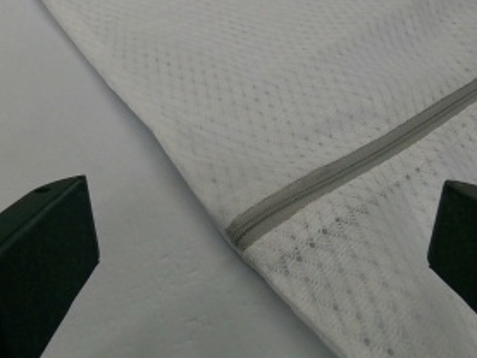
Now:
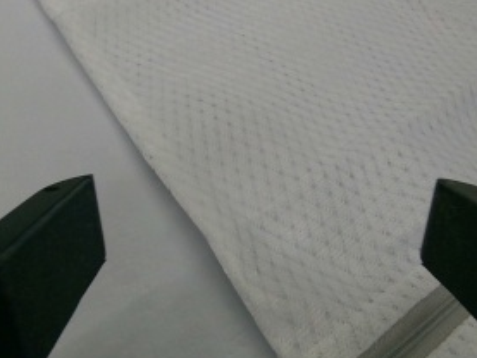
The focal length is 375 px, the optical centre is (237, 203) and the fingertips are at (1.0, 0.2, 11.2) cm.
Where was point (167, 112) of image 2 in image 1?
[129, 53]
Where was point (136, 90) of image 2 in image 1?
[104, 39]
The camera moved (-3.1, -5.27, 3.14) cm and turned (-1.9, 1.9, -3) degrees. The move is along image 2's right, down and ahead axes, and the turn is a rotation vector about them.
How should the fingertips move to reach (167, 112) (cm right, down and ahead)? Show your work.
In image 1: (129, 53)
Lens distortion: small
Without the rotation = (129, 53) rotated by (1.9, -1.9, 3) degrees = (122, 31)
Disparity in y = 31 - 112 = -81 px
Pixels from centre = 31 - 203 = -172 px
Depth = (focal length * move down - pixels from centre * move ahead) / disparity = (375 * (-5.27) - (-172) * 3.14) / (-81) = (-1976.25 - (-540.08)) / (-81) = -1436.17 / (-81) = 17.7 cm
Right of the camera = (x - centre x) * depth / focal length = (167 - 237) * 17.7 / 375 = -3.3 cm
Down from the camera = (y - centre y) * depth / focal length = (112 - 203) * 17.7 / 375 = -4.3 cm
Offset = (right, down, depth) - fingertips = (-3.3, -4.3, 17.7) - (1.0, 0.2, 11.2) = (-4.3, -4.5, 6.5) cm
Is that point where the fingertips would close? no
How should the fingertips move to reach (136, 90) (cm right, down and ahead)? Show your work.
In image 1: (104, 39)
Lens distortion: small
Without the rotation = (104, 39) rotated by (1.9, -1.9, 3) degrees = (97, 15)
Disparity in y = 15 - 90 = -75 px
Pixels from centre = 15 - 203 = -188 px
Depth = (focal length * move down - pixels from centre * move ahead) / disparity = (375 * (-5.27) - (-188) * 3.14) / (-75) = (-1976.25 - (-590.32)) / (-75) = -1385.93 / (-75) = 18.5 cm
Right of the camera = (x - centre x) * depth / focal length = (136 - 237) * 18.5 / 375 = -5.0 cm
Down from the camera = (y - centre y) * depth / focal length = (90 - 203) * 18.5 / 375 = -5.6 cm
Offset = (right, down, depth) - fingertips = (-5.0, -5.6, 18.5) - (1.0, 0.2, 11.2) = (-6.0, -5.8, 7.3) cm
Is that point where the fingertips would close? no
